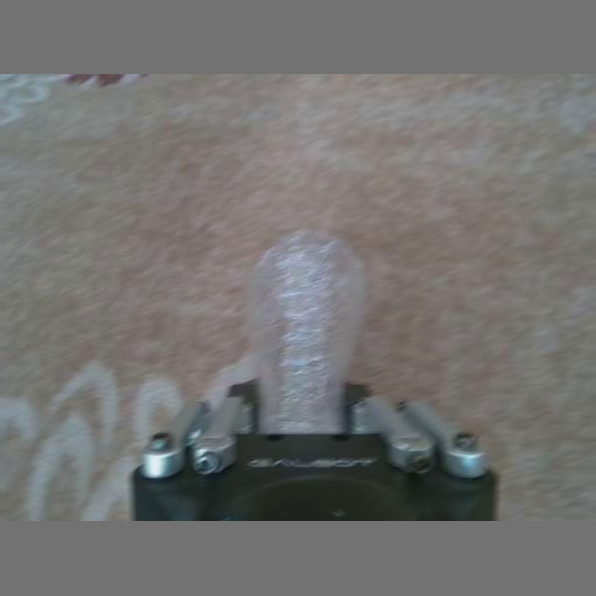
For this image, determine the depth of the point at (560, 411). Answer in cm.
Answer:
around 21 cm
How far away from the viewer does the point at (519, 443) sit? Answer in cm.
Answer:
around 21 cm
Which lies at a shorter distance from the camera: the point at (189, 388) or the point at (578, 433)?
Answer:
the point at (578, 433)
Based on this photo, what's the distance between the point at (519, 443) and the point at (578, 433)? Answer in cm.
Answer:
around 3 cm
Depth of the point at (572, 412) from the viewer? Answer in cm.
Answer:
around 21 cm
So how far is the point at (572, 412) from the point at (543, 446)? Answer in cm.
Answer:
around 2 cm
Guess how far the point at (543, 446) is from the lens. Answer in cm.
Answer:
around 21 cm
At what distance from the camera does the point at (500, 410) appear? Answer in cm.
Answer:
around 22 cm
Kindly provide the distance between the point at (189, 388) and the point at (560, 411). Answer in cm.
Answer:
around 18 cm
